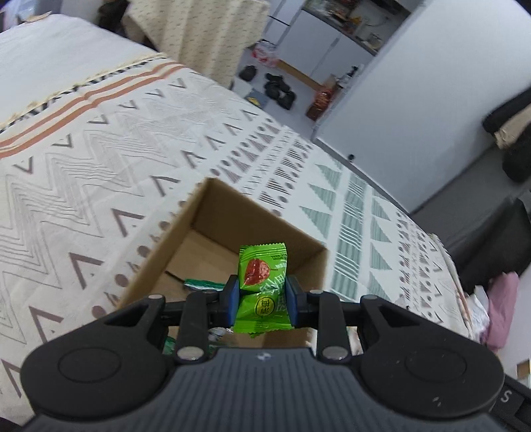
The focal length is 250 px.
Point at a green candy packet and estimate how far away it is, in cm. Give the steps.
Location: (262, 272)
Edges: (256, 245), (263, 332)
Size in the image = sqrt((263 - 256)^2 + (332 - 245)^2) = 87 px
Real size: about 5.2 cm
Depth = focal length * real size / size in the image = 250 * 5.2 / 87 = 14.9 cm
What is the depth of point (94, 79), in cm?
37.2
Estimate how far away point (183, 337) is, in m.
0.066
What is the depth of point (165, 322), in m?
0.088
